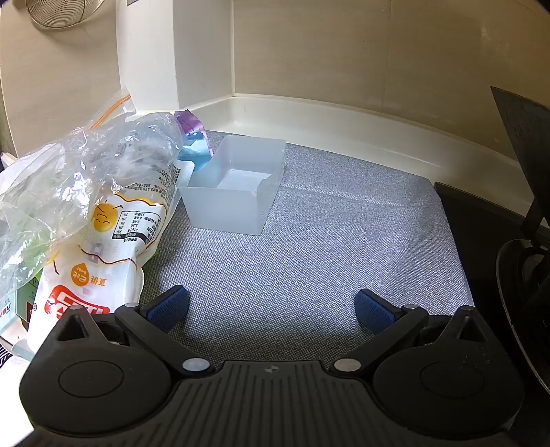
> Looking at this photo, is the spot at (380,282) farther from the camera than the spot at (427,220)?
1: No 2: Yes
1
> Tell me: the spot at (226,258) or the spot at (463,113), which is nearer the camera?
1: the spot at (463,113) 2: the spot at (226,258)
2
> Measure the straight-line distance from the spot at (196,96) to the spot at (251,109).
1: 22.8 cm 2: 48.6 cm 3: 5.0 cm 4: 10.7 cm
4
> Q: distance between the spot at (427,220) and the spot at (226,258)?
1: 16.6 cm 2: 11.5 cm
1
